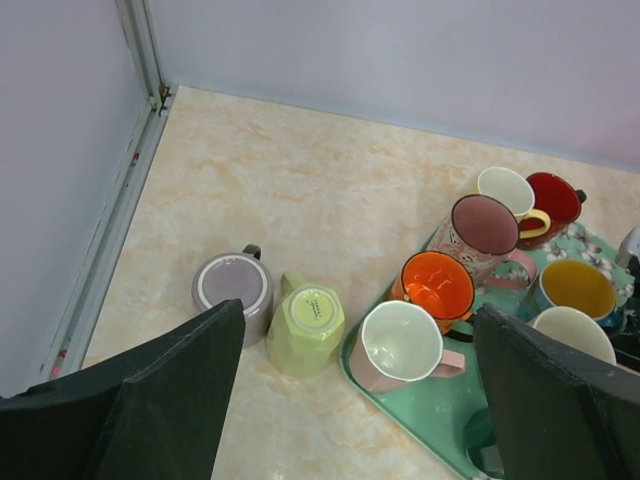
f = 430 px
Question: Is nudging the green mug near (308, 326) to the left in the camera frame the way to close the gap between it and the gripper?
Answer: No.

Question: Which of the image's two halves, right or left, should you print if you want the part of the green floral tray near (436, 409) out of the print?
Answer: Left.

